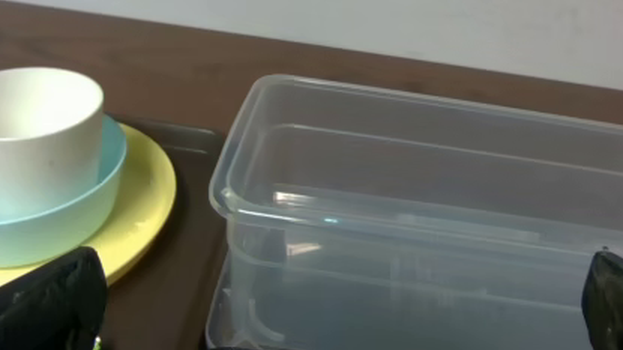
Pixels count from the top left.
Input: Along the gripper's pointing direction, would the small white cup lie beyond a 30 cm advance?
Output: No.
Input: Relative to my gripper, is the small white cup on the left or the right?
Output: left
